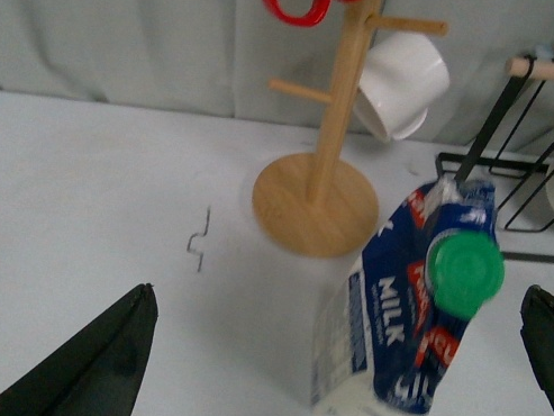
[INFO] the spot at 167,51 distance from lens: 426 mm.
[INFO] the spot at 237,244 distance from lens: 416 mm.
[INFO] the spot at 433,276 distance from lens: 186 mm.
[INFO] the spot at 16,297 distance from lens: 371 mm.
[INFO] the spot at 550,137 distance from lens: 466 mm.
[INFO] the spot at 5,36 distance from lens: 427 mm.
